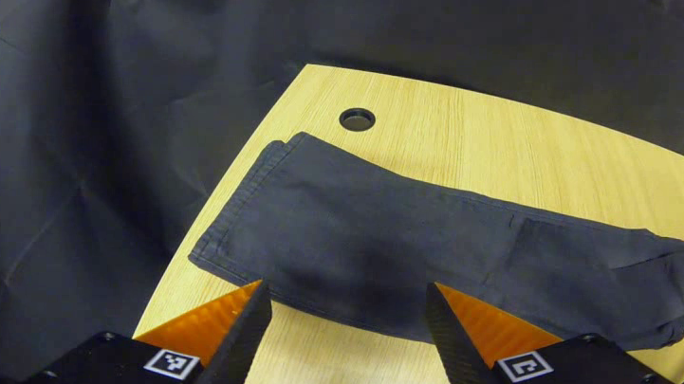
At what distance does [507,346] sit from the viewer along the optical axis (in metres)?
0.080

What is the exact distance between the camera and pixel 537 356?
0.065m

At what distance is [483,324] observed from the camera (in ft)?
0.322

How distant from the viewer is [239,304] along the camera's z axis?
119 mm

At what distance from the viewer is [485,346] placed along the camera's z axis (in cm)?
8.4

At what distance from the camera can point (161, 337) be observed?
0.084 m

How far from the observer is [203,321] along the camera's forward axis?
0.100 m

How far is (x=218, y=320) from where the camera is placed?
0.104 metres
